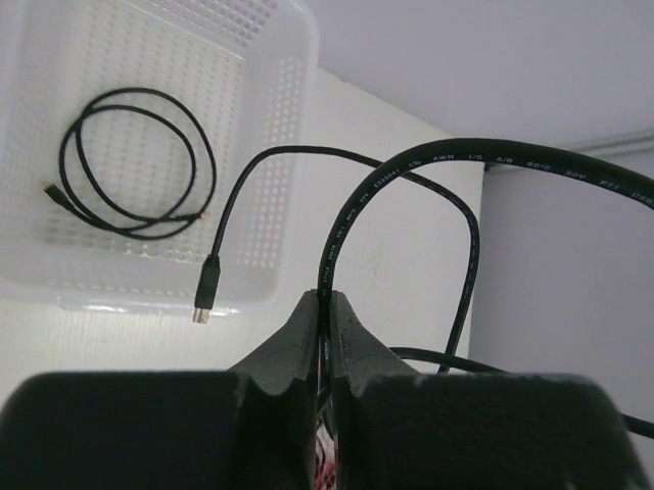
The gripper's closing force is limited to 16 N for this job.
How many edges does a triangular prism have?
Nine edges
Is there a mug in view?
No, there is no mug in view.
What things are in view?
Black cables, a white plastic basket, a white surface and black gripper fingers
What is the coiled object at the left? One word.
Cable
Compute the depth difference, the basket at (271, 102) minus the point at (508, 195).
Close to -39.9 cm.
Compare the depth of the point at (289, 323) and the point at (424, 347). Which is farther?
My answer is the point at (424, 347).
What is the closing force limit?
16 N
